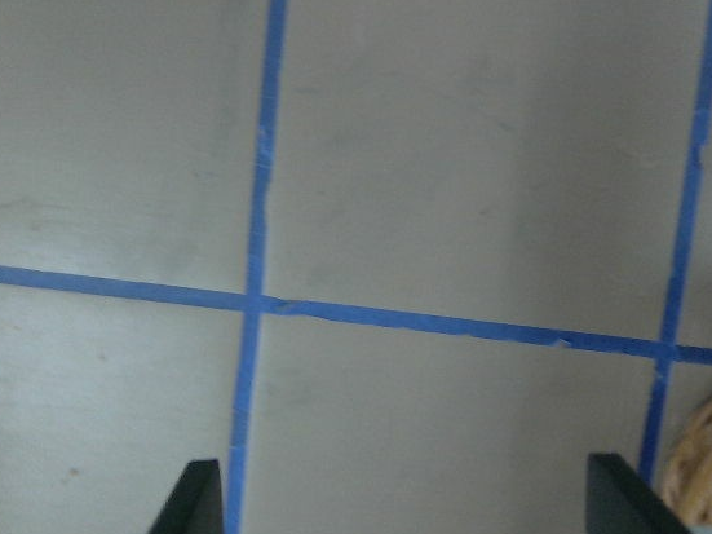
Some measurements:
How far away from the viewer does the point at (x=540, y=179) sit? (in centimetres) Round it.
Its depth is about 33cm.

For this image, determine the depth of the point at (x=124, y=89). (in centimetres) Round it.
It's 32cm away.

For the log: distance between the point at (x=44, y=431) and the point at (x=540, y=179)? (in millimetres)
Around 316mm, point to point.

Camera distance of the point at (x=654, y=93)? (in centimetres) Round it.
The camera is 33cm from the point at (x=654, y=93).

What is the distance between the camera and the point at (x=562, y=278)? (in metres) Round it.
Looks like 0.34m.

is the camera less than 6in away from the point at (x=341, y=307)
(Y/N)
N

